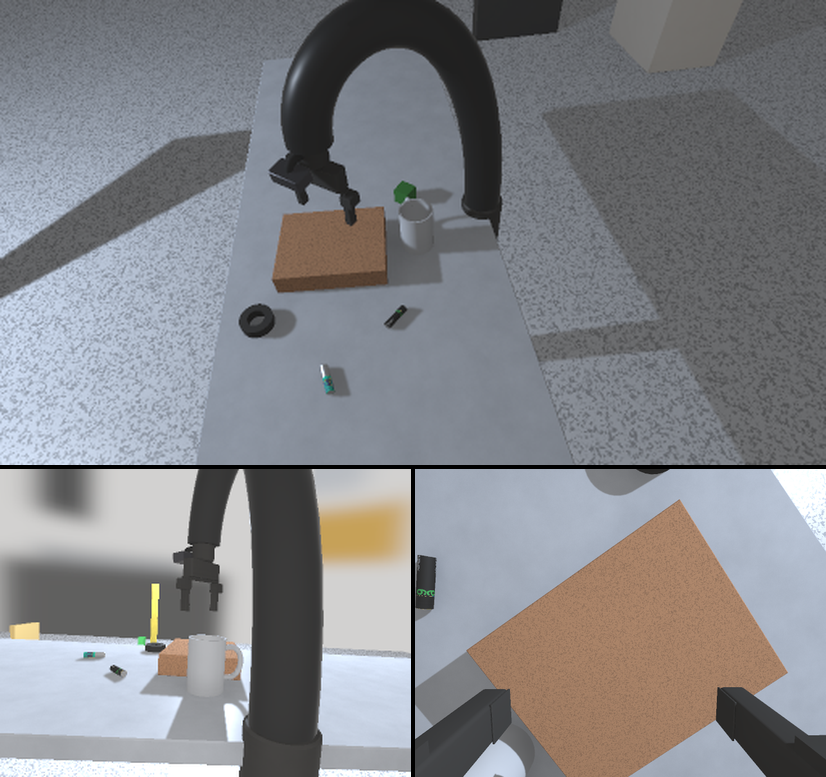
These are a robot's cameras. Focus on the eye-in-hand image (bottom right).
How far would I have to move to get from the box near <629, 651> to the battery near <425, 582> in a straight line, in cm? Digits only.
20.1
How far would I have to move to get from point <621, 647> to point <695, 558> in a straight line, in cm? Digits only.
9.5
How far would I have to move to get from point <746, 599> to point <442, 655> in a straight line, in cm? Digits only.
31.6
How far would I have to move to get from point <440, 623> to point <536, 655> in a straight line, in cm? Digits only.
12.0
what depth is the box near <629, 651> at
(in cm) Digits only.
20.9
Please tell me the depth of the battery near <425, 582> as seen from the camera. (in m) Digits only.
0.231
